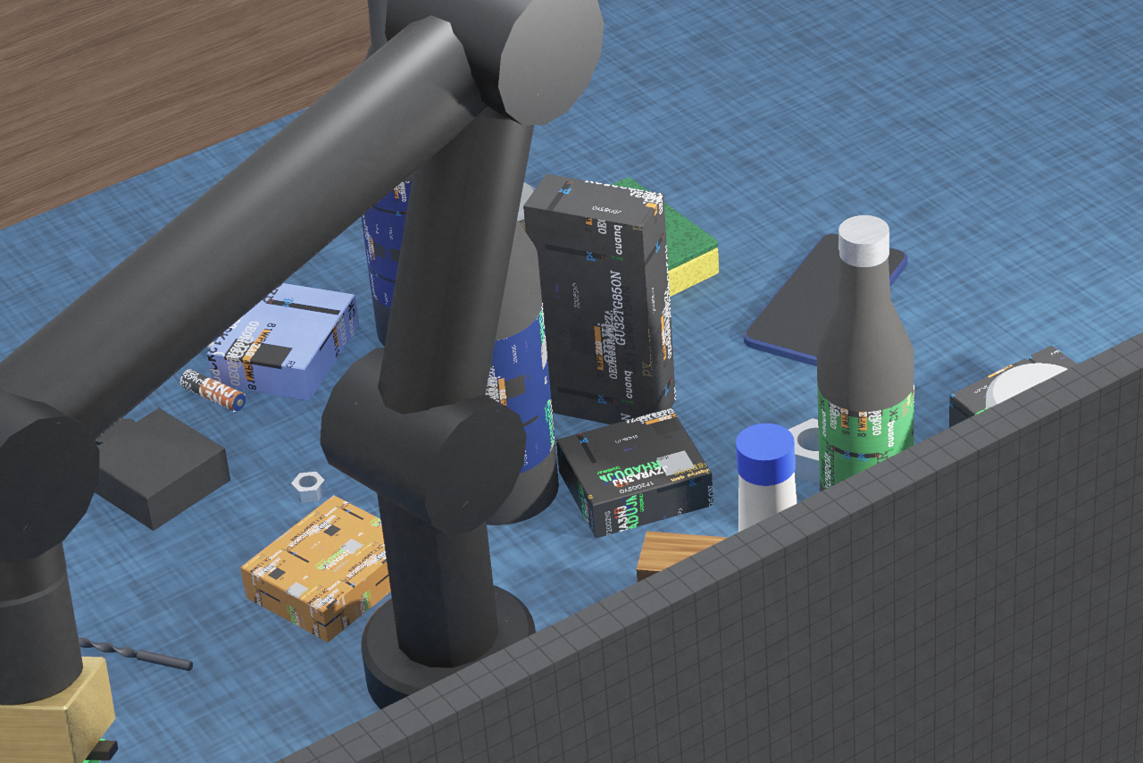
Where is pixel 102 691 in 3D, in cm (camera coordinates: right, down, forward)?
(-25.3, 16.7, 162.2)

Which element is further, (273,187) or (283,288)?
(283,288)

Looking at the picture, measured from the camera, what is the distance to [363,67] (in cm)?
161.9

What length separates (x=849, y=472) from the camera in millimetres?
1888

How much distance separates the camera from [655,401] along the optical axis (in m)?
2.021

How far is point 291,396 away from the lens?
2.093 metres

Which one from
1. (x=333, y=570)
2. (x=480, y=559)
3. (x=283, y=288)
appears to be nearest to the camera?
(x=480, y=559)

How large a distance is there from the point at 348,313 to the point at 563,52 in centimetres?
54.0

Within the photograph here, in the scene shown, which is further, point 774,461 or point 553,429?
point 553,429

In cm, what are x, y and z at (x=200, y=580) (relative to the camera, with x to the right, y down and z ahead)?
(-24.0, 12.9, 194.9)

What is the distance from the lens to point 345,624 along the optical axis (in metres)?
1.900

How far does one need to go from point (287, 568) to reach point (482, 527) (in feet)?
0.614

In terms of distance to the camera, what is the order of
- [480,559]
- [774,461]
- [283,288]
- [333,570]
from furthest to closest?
[283,288] → [333,570] → [480,559] → [774,461]

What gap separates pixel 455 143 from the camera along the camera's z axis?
1.646 m

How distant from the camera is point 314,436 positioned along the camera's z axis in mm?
2059

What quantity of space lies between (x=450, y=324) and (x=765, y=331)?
0.464m

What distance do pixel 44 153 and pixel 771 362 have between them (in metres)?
2.093

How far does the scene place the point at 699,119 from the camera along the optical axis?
2.338 m

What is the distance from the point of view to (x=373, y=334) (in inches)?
84.49

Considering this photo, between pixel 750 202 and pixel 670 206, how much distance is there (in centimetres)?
7.9

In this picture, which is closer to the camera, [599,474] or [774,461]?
[774,461]

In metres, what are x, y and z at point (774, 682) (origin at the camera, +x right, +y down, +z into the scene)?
(0.088, 0.130, 1.306)

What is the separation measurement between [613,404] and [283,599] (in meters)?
0.276
